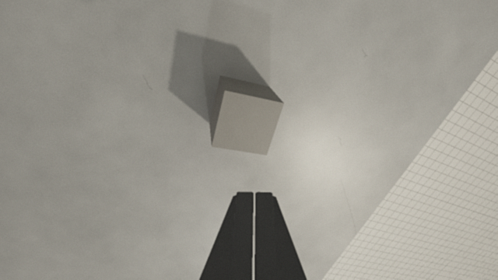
Operator: does the gripper need to shift right to line up with point column 136, row 250
Reply YES or NO.
Robot: NO
Operator: Project the fingertip-to-point column 468, row 14 vector onto the approach axis: how long is it?
Robot: 13.2 cm
Operator: How far would the fingers have to move in a straight line to touch the block?
Robot: 6.2 cm
Operator: sideways move needed to align with point column 210, row 3?
Robot: Left: 2.8 cm
Operator: Need to know: does aligning with point column 468, row 14 require a leftward move of the jaws? Reply YES or NO.
Robot: NO
Operator: Along the approach direction, how far is point column 210, row 3 past the fingertips?
Robot: 9.6 cm
